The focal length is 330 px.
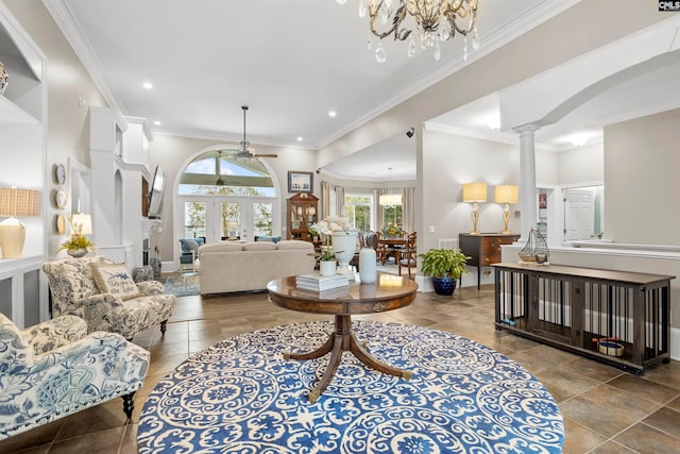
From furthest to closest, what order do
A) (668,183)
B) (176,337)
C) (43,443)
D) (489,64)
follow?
(668,183), (489,64), (176,337), (43,443)

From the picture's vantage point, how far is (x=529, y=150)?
12.8 ft

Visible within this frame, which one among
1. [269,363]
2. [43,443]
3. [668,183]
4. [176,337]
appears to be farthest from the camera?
[668,183]

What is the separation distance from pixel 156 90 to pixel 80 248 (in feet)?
10.6

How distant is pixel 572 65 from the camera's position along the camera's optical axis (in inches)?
128

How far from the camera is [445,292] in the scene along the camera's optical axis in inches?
203

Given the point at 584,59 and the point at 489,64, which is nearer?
the point at 584,59

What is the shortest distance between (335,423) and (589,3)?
410cm

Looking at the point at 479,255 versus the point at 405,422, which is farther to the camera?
the point at 479,255

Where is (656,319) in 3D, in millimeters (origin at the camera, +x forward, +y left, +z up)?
(2682, -2553, -746)

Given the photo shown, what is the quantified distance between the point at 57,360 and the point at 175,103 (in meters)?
5.60

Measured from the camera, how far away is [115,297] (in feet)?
9.07

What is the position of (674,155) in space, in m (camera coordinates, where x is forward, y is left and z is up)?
(4.83, -4.86, 1.04)

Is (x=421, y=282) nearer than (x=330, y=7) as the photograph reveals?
No

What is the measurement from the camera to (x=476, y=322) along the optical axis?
3814 millimetres

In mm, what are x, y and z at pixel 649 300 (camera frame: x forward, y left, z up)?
(2842, -2651, -627)

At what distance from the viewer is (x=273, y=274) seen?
17.8ft

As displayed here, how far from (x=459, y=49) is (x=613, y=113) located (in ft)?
9.93

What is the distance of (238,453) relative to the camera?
5.25ft

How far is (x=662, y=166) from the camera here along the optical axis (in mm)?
4938

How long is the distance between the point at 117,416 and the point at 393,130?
17.7ft

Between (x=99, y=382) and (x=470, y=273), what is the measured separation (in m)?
5.60

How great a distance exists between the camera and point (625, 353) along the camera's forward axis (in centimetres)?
275
